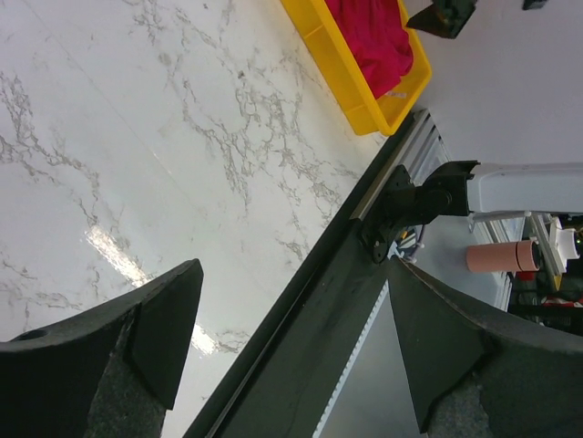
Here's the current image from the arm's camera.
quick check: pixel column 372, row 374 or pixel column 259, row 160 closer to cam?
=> pixel column 259, row 160
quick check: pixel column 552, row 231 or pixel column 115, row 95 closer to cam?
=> pixel column 115, row 95
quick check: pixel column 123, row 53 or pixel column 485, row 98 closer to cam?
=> pixel column 123, row 53
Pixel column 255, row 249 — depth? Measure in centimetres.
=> 41.4 cm
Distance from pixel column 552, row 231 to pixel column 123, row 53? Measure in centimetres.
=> 149.3 cm
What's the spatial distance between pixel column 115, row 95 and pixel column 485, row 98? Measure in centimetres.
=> 68.1 cm
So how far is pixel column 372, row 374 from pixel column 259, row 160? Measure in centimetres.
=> 35.1 cm
